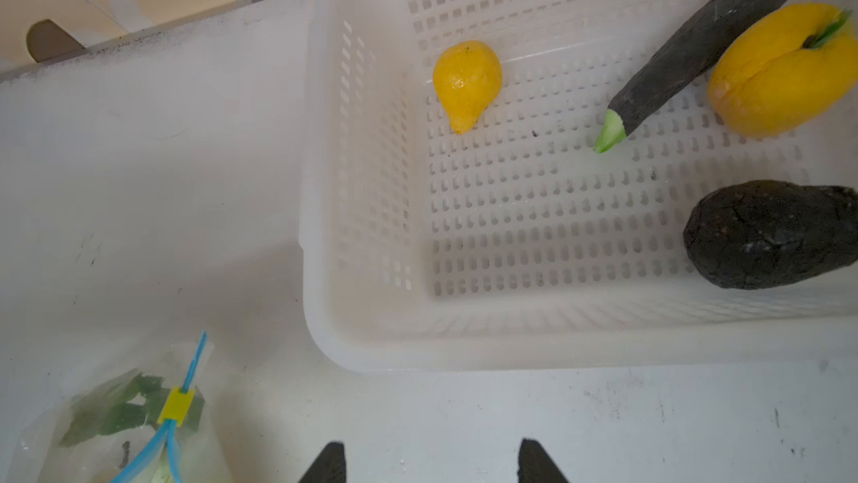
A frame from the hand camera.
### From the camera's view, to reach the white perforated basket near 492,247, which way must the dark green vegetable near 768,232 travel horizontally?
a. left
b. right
a

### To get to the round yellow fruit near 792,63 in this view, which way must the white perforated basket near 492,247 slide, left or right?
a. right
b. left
a

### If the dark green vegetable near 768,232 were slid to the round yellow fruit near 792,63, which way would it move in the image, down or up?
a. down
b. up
b

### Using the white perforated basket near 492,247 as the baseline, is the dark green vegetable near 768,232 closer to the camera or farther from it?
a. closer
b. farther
a

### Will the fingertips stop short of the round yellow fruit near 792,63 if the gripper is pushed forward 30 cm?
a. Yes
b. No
b

